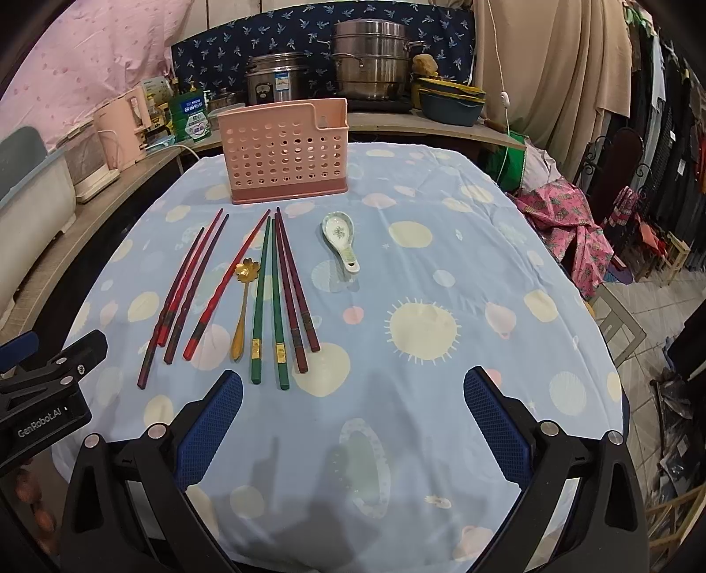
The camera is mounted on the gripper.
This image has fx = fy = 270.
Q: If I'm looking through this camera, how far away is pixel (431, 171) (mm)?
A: around 476mm
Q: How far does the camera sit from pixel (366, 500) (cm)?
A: around 14.3cm
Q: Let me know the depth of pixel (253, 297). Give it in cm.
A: around 26.0cm
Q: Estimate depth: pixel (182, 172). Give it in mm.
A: around 682mm
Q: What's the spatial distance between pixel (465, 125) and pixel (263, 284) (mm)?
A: around 861mm
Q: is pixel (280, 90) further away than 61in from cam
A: no
